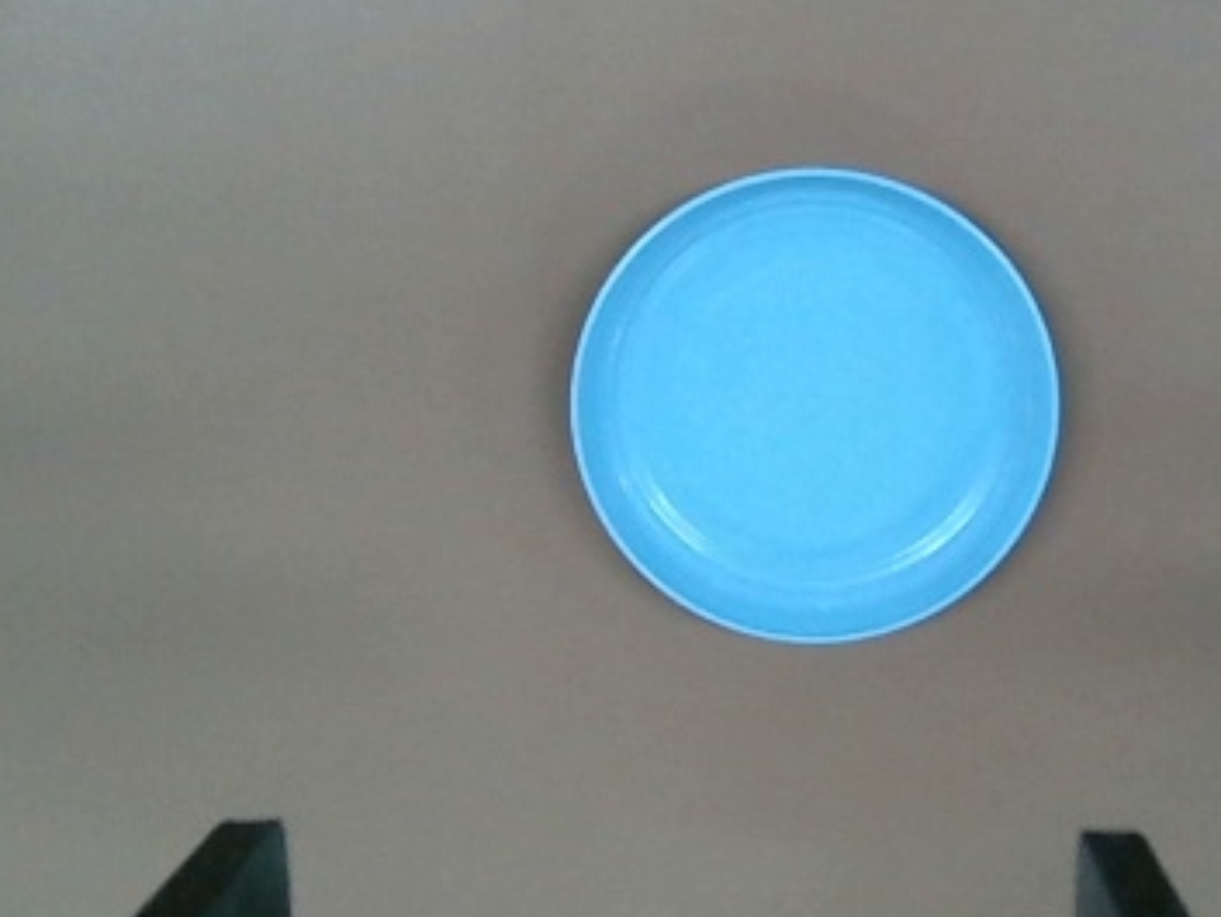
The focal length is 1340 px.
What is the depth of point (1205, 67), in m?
0.54
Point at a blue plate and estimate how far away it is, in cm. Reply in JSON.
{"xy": [818, 378], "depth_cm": 56.2}
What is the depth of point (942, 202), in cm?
55.2
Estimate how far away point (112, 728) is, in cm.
61.4
